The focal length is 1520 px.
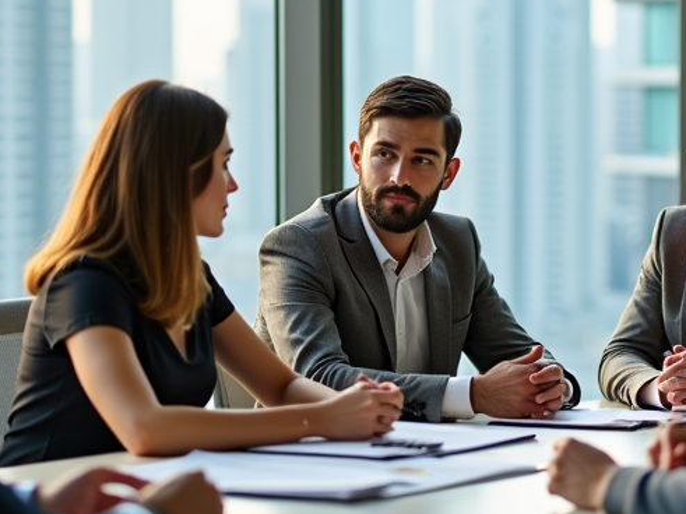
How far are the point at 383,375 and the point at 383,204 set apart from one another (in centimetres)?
49

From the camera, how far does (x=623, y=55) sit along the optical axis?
477 centimetres

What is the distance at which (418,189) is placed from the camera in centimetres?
335

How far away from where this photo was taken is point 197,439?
2.40 m

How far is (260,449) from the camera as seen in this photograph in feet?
7.98

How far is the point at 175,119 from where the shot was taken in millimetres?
2586

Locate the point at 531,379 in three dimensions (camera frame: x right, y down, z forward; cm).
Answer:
(35, 23, 285)

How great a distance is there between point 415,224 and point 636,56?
1706 mm

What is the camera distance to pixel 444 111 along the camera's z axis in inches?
136

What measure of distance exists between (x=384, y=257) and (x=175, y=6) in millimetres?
1472

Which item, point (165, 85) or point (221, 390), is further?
point (221, 390)

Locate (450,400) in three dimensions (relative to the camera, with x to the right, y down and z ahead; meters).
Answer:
(0.20, 0.27, 2.89)

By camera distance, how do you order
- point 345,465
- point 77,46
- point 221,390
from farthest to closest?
1. point 77,46
2. point 221,390
3. point 345,465

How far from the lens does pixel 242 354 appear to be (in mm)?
2875

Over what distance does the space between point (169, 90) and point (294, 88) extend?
6.71ft

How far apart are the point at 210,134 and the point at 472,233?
1.07 metres

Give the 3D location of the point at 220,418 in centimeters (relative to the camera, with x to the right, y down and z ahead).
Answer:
(-19, 25, 241)

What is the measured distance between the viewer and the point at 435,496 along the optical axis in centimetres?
205

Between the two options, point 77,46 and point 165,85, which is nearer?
point 165,85

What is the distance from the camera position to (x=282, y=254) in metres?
3.28

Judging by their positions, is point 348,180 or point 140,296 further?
point 348,180

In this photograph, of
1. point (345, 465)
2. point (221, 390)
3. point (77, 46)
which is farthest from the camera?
point (77, 46)

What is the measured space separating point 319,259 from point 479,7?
5.68 ft
